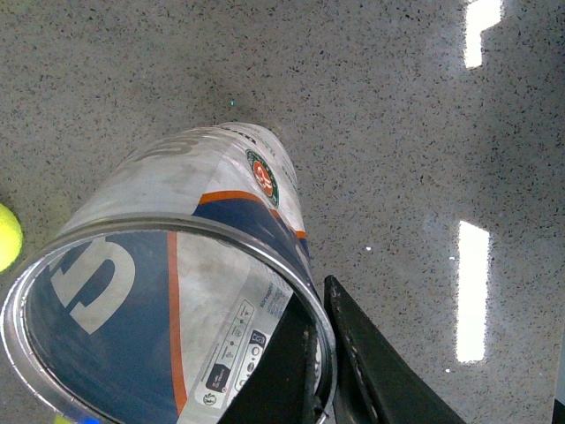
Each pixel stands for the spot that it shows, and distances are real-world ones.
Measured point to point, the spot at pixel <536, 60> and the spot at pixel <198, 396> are 30.5 cm apart.
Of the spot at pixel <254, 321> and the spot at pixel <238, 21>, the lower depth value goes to the spot at pixel <254, 321>.
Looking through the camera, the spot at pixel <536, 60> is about 25.2 cm away.
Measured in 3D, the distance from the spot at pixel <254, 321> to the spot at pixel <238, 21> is 21.6 cm.
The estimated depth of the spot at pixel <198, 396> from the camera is 11.3 cm.
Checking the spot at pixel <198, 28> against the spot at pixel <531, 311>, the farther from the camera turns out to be the spot at pixel <531, 311>.
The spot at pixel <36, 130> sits 27.9 cm from the camera.
